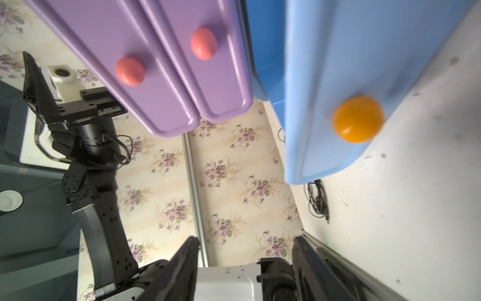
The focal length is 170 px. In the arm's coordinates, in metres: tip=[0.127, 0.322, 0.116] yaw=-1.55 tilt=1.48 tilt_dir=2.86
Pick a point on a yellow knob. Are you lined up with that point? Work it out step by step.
Yellow knob: at (358, 117)
Where the gripper would land if it went straight down: (456, 180)
Offset right in the picture ≈ -0.046 m
Offset up in the picture ≈ -0.001 m
Picture right, in the arm's axes = (cos(yaw), sin(yaw)) = (cos(-1.55), sin(-1.55)) = (0.021, -1.000)
Picture up, in the arm's axes = (-sin(yaw), cos(yaw)) = (1.000, 0.021)
Move = offset right × picture right + offset up × picture up = -0.046 × (0.021, -1.000) + (-0.001) × (1.000, 0.021) = (-0.002, 0.046) m
New position = tip + move = (0.127, 0.322) + (-0.002, 0.046) = (0.125, 0.368) m
Distance to move = √((-0.002)² + 0.046²) = 0.046 m
Lined up (within 0.02 m)? 0.046 ≥ 0.02, so no
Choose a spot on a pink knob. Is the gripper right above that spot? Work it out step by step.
Pink knob: at (129, 68)
Where the gripper would land if it went straight down: (456, 180)
Offset right in the picture ≈ -0.134 m
Offset up in the picture ≈ -0.070 m, after correcting for the viewing angle (in raw pixels, the point is above the landing spot)
Picture right, in the arm's axes = (cos(yaw), sin(yaw)) = (cos(-1.55), sin(-1.55)) = (0.021, -1.000)
Picture up, in the arm's axes = (-sin(yaw), cos(yaw)) = (1.000, 0.021)
Move = offset right × picture right + offset up × picture up = -0.134 × (0.021, -1.000) + (-0.070) × (1.000, 0.021) = (-0.073, 0.133) m
New position = tip + move = (0.127, 0.322) + (-0.073, 0.133) = (0.054, 0.455) m
Distance to move = √((-0.073)² + 0.133²) = 0.152 m
Lined up (within 0.02 m)? 0.152 ≥ 0.02, so no
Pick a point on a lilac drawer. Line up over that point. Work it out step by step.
Lilac drawer: at (106, 29)
Where the gripper would land if it went straight down: (456, 180)
Offset right in the picture ≈ -0.159 m
Offset up in the picture ≈ -0.059 m, after correcting for the viewing angle (in raw pixels, the point is above the landing spot)
Picture right, in the arm's axes = (cos(yaw), sin(yaw)) = (cos(-1.55), sin(-1.55)) = (0.021, -1.000)
Picture up, in the arm's axes = (-sin(yaw), cos(yaw)) = (1.000, 0.021)
Move = offset right × picture right + offset up × picture up = -0.159 × (0.021, -1.000) + (-0.059) × (1.000, 0.021) = (-0.062, 0.158) m
New position = tip + move = (0.127, 0.322) + (-0.062, 0.158) = (0.065, 0.480) m
Distance to move = √((-0.062)² + 0.158²) = 0.170 m
Already lined up (within 0.02 m)? 0.170 ≥ 0.02, so no
